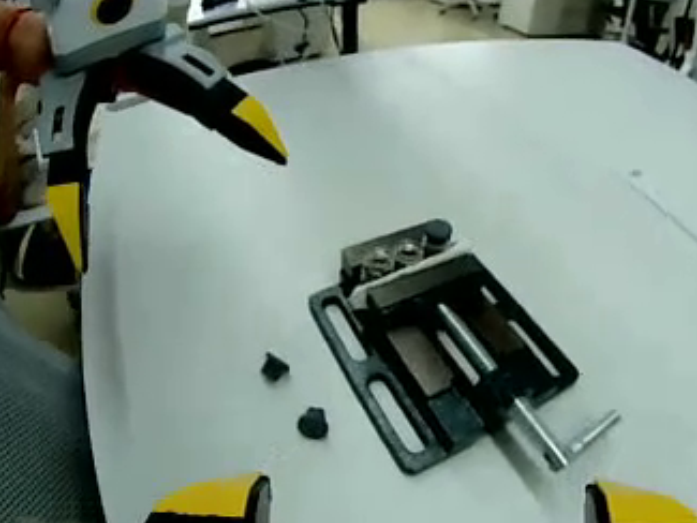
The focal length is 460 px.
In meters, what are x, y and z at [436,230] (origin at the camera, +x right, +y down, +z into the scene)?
(0.058, -0.021, 0.296)

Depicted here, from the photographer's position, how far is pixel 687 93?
0.705 metres

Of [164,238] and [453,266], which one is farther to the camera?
[164,238]

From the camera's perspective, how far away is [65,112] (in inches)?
8.63

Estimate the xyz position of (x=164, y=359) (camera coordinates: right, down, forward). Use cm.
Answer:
(-13.6, 6.9, 30.8)

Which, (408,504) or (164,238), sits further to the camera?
(164,238)

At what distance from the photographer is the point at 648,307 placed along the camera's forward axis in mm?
319

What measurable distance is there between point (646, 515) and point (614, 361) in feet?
0.834

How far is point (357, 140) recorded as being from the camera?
0.516 m

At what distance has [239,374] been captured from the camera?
0.979ft

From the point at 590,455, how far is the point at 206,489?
0.244 metres

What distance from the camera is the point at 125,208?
0.443 metres

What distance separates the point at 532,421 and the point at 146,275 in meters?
0.322

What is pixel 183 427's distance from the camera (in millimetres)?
270

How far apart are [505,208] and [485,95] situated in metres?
0.278

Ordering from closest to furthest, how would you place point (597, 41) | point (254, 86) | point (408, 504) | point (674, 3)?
point (408, 504)
point (254, 86)
point (597, 41)
point (674, 3)

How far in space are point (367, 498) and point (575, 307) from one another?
0.217 m

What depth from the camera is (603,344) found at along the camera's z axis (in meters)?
0.299

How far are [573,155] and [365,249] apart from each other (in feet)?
1.105

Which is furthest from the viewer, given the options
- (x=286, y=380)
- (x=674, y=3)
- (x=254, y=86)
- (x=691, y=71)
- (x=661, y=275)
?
(x=674, y=3)

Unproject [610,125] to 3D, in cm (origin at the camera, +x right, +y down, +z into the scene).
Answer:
(37.4, -20.2, 56.2)

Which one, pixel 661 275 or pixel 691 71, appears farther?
pixel 691 71

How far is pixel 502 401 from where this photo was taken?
0.229 metres
